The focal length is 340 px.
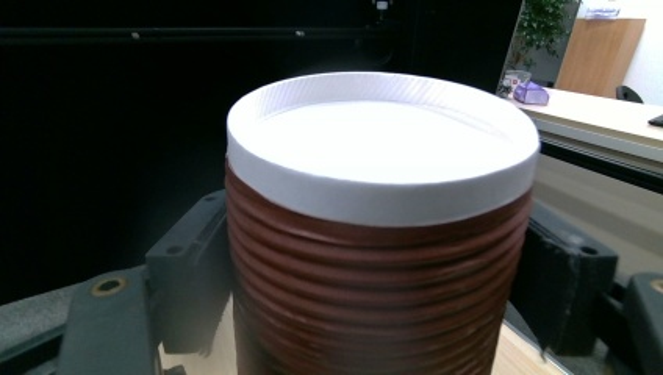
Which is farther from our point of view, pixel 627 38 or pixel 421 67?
pixel 627 38

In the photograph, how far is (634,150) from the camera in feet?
3.516

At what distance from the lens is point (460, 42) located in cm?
114.9

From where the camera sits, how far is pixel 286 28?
1162mm

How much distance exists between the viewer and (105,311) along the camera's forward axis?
57 mm

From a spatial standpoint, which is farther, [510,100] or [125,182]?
[510,100]

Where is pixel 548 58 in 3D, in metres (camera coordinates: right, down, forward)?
(2.337, -1.383, 3.631)

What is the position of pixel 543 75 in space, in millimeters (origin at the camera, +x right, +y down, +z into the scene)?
(2272, -1190, 3609)

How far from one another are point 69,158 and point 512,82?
1846 millimetres

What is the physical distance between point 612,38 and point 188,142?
3.868 m

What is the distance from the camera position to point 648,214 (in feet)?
3.647

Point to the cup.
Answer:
(383,235)

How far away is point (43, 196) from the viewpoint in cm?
105.2

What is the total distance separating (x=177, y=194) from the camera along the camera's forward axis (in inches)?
49.09

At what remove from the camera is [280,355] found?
0.069 metres

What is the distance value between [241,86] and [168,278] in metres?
1.203

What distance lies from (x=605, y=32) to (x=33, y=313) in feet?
15.252

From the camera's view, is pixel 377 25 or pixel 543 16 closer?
pixel 377 25
